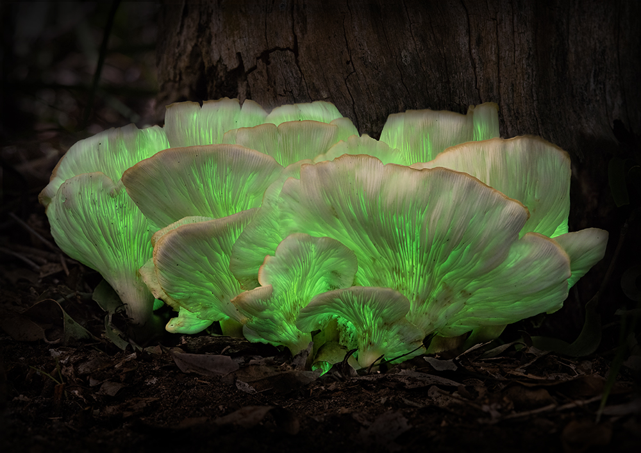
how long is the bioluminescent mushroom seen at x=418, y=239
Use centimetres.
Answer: about 18.6 cm
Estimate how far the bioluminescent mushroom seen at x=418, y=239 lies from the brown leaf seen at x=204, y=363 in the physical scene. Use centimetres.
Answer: about 17.8 cm
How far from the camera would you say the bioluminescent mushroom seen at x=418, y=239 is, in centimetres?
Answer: about 31.6 cm
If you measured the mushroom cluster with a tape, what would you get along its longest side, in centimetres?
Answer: about 36.1 cm
